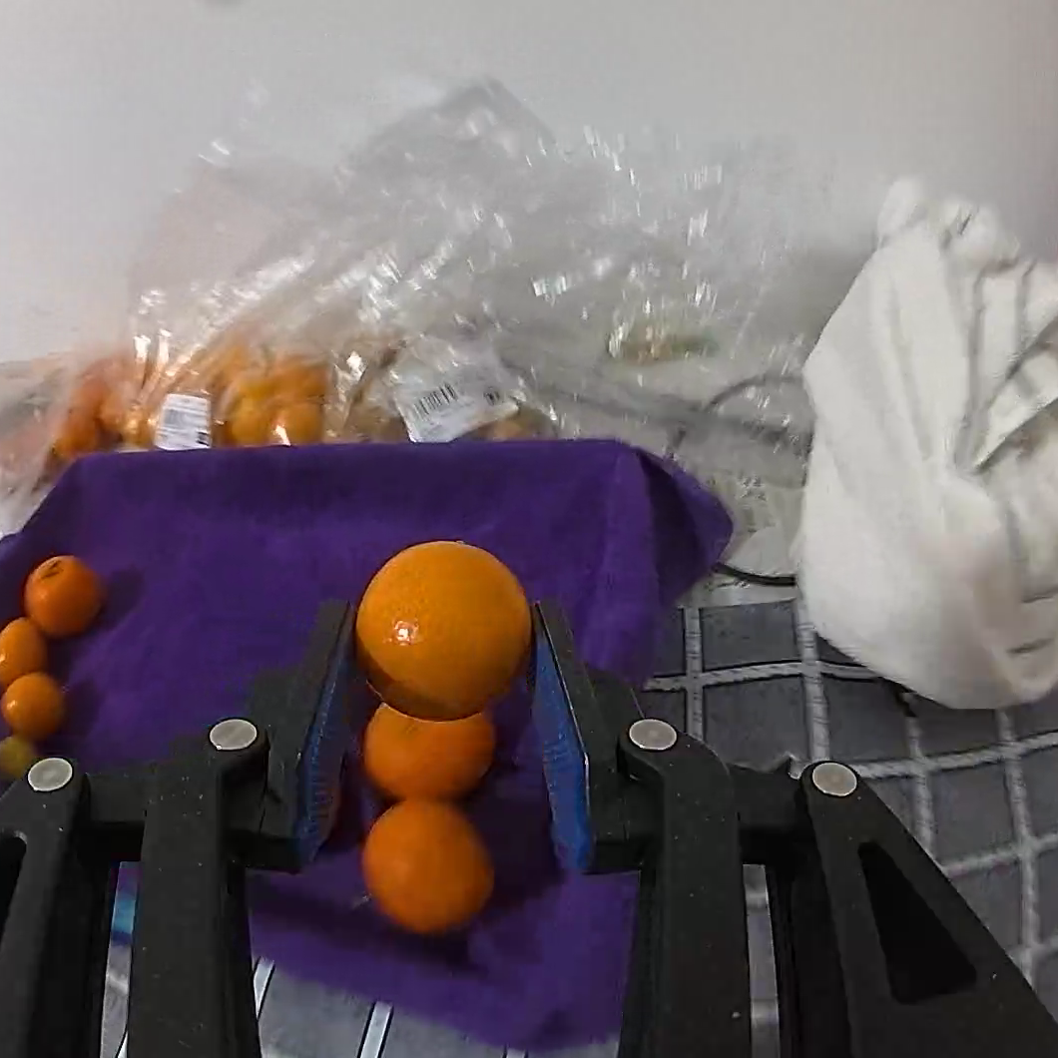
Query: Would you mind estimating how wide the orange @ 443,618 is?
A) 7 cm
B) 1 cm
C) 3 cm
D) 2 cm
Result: C
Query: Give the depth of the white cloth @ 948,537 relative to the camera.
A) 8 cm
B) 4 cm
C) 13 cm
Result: C
